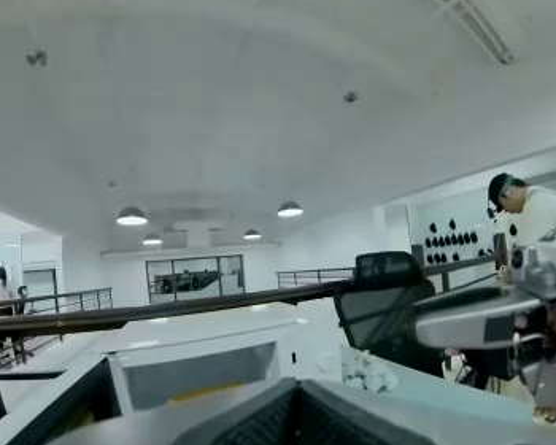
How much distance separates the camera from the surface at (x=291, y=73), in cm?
302.2
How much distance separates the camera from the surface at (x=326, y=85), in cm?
323.3
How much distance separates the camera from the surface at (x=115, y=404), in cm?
27.9
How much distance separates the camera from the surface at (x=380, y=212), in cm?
479.3
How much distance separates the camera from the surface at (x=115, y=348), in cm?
32.9
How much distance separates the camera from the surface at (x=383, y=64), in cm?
280.4
